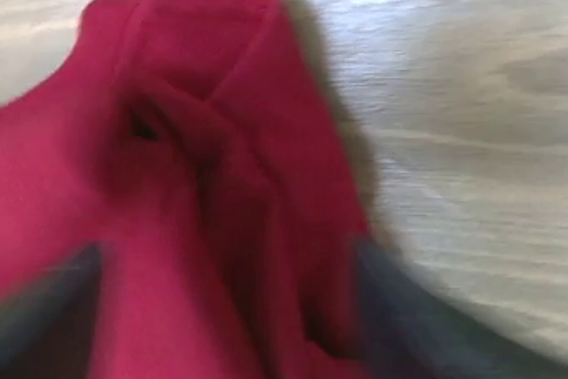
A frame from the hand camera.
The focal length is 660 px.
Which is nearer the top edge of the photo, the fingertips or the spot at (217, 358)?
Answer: The fingertips.
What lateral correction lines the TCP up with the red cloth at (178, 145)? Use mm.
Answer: Left: 16 mm.
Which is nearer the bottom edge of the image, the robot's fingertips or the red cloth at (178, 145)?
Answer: The robot's fingertips.
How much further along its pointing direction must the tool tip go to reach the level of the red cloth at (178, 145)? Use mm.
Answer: 52 mm.
